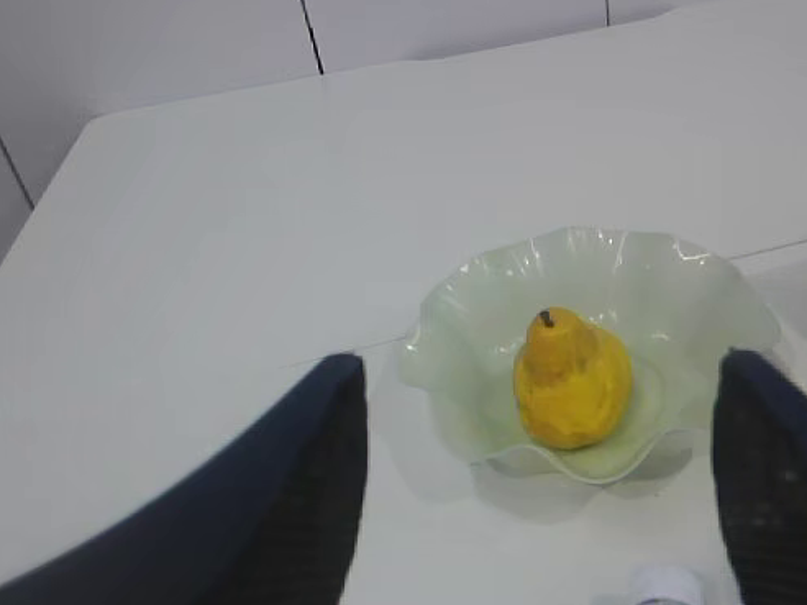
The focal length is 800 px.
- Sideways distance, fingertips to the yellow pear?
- right 2.2 cm
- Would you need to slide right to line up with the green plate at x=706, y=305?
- yes
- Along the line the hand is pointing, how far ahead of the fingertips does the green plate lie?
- 35.2 cm
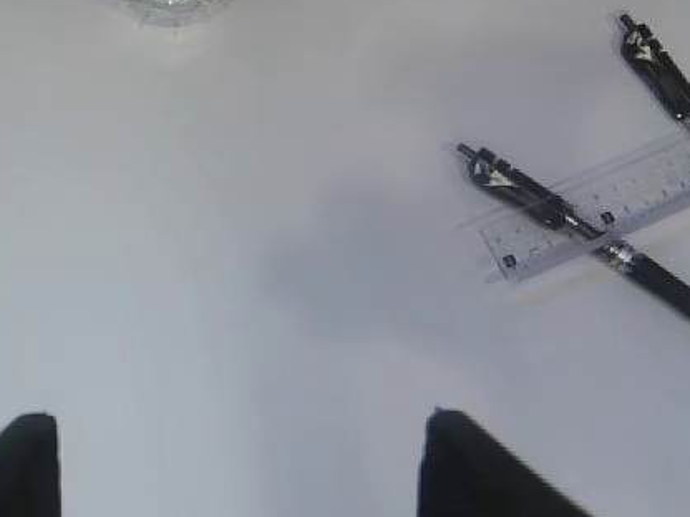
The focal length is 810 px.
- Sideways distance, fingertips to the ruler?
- right 18.9 cm
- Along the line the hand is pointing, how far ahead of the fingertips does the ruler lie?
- 26.9 cm
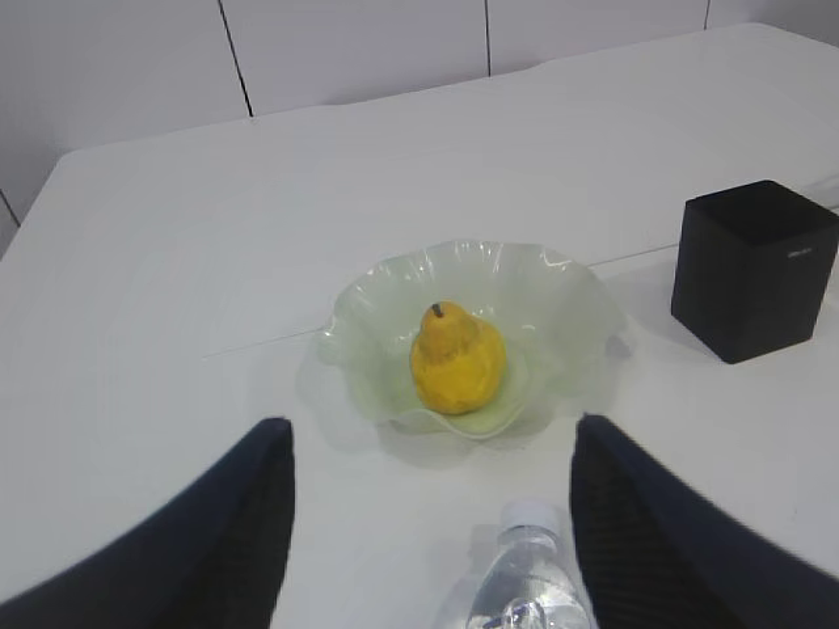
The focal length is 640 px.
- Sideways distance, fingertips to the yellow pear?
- right 2.1 cm
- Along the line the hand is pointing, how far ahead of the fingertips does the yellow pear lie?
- 28.5 cm
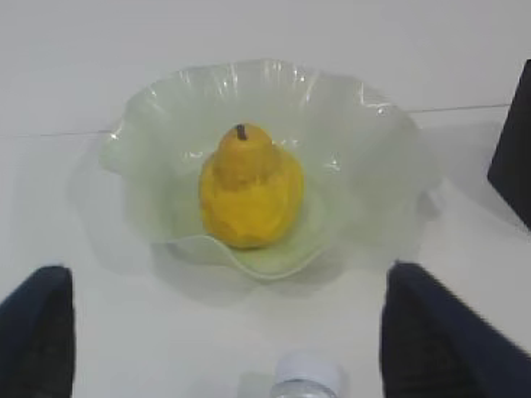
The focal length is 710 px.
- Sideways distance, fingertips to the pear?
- right 1.8 cm
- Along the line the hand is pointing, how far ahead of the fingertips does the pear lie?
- 28.7 cm
